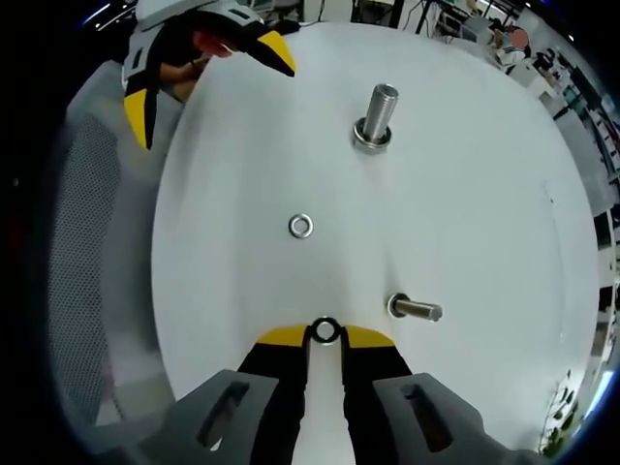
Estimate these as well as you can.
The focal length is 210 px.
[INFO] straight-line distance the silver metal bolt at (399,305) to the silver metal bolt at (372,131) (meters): 0.141
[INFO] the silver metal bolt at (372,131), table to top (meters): 0.067
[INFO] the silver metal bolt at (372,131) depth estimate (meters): 0.154
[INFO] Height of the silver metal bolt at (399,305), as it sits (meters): 0.062
